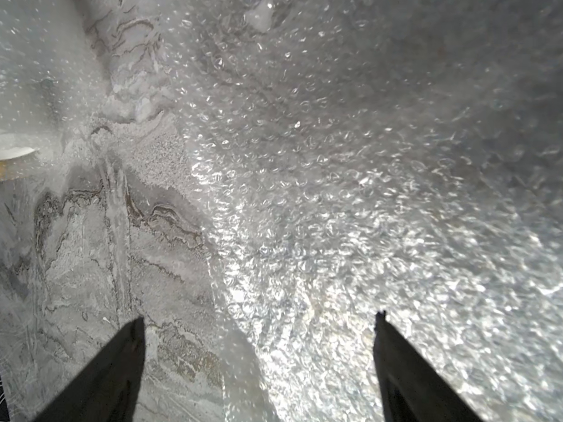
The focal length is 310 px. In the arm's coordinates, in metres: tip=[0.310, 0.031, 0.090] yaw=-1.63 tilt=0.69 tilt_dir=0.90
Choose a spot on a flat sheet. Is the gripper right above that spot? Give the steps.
Flat sheet: at (406, 138)
Where the gripper would land: (353, 260)
Offset right in the image ≈ 0.023 m
Offset up in the image ≈ 0.060 m
Image right, in the arm's axes = (cos(yaw), sin(yaw)) = (cos(-1.63), sin(-1.63)) = (-0.059, -0.998)
Image up, in the arm's axes = (-sin(yaw), cos(yaw)) = (0.998, -0.059)
Move = offset right × image right + offset up × image up = 0.023 × (-0.059, -0.998) + 0.060 × (0.998, -0.059) = (0.059, -0.026) m
Goal = tip + move = (0.310, 0.031) + (0.059, -0.026) = (0.369, 0.005) m
Distance to move = √(0.059² + (-0.026)²) = 0.064 m
Lined up (within 0.02 m)? 0.064 ≥ 0.02, so no
